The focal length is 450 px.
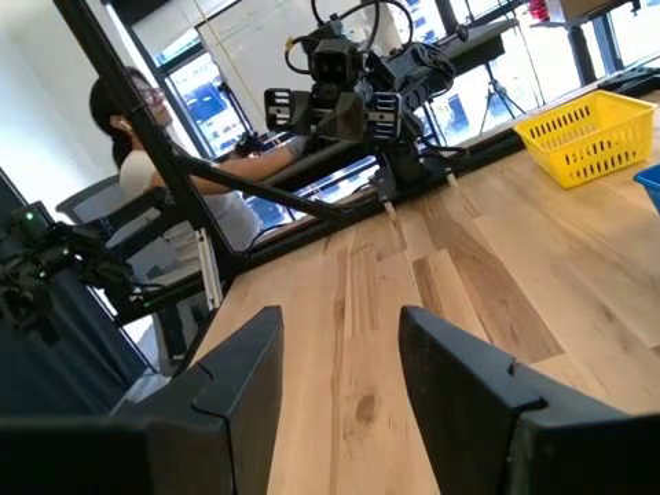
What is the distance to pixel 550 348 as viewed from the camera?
333 millimetres

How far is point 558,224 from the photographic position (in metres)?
0.473

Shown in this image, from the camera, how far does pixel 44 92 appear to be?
9.392ft

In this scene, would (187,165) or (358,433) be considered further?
(187,165)

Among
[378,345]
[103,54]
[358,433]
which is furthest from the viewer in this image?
[103,54]

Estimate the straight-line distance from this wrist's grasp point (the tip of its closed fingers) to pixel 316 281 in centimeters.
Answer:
52.7

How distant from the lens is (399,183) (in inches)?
29.93

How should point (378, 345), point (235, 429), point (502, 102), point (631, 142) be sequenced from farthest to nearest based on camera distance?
point (502, 102), point (631, 142), point (378, 345), point (235, 429)

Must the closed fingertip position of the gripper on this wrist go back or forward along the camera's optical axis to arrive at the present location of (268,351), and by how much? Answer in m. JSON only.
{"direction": "back", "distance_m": 0.029}

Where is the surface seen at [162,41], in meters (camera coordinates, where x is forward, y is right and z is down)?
(3.236, -1.241, -1.524)

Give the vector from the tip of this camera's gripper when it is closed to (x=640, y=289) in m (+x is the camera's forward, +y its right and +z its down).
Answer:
(0.234, 0.226, 0.013)

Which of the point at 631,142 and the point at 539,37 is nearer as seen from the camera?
the point at 631,142

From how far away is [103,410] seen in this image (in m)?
2.471

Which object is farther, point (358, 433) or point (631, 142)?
point (631, 142)

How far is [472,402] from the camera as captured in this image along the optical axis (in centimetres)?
7.2

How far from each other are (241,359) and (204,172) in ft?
2.384

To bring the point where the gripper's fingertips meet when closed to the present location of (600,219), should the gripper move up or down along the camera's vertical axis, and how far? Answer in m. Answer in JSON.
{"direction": "up", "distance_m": 0.046}

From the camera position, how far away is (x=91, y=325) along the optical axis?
256.4 centimetres

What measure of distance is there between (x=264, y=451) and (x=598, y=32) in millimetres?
3791

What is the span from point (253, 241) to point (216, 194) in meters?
0.119

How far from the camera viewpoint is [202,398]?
62 millimetres

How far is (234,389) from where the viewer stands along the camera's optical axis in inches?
2.54

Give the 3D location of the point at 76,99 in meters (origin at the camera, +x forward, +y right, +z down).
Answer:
(2.924, -1.722, -1.002)

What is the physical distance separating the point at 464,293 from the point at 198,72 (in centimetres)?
333.3

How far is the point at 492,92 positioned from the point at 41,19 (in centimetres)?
297.0

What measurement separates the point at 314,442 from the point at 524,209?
1.187ft

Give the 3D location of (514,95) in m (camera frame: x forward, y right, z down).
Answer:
(2.991, 1.209, -0.998)
